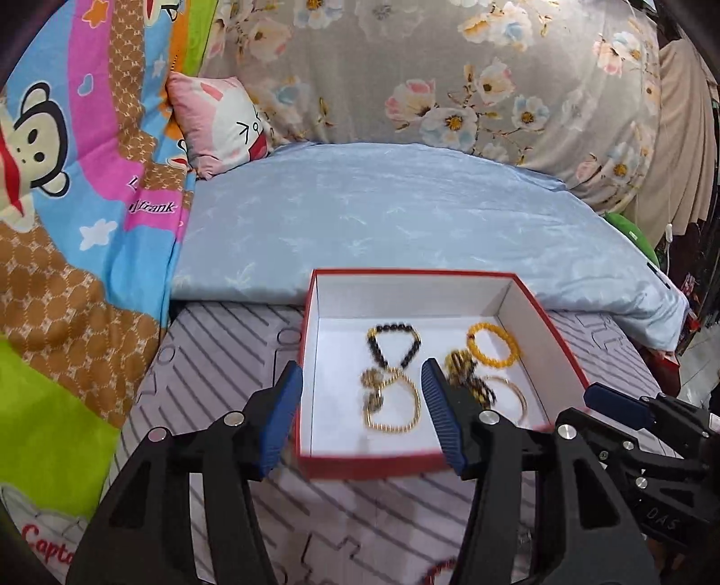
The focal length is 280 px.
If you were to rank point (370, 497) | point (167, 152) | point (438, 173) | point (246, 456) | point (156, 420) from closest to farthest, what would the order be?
point (246, 456) < point (370, 497) < point (156, 420) < point (167, 152) < point (438, 173)

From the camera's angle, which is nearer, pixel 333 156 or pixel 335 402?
pixel 335 402

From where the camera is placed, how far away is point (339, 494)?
6.39 inches

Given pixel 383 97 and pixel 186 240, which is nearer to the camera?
pixel 186 240

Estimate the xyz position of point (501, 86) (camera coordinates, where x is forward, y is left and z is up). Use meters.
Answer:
(0.706, -0.518, 0.756)

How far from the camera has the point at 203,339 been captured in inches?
10.49

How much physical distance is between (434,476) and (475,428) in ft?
0.478

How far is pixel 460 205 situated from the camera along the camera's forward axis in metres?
0.545

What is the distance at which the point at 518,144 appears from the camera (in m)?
0.874

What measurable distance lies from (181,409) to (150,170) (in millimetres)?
495

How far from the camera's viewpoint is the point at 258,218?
1.380 ft

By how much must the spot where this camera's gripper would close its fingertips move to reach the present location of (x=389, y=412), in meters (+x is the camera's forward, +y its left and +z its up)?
(0.091, -0.026, -0.068)

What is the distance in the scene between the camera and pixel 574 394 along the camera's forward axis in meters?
0.177

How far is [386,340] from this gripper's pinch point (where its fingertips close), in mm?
159

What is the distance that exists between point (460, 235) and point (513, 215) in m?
0.236

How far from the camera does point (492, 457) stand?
0.057 metres

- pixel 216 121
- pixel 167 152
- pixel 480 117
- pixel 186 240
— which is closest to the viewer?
pixel 186 240

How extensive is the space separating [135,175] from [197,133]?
32.7 cm

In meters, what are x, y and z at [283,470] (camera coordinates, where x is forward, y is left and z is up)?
(0.173, 0.058, -0.135)

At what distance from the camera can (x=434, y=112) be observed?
82.9cm

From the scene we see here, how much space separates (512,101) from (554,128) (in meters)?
0.215

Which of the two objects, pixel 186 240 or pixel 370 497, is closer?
pixel 370 497

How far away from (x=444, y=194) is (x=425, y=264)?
33.7 cm

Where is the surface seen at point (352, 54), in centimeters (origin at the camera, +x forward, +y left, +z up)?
(67.1, 2.6, 79.8)

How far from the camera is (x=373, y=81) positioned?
750 mm

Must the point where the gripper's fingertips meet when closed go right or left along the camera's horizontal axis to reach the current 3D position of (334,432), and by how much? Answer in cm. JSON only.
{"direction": "left", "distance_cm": 2.1}

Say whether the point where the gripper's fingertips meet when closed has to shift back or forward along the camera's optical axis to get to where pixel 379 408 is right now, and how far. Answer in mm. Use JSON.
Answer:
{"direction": "forward", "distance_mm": 94}
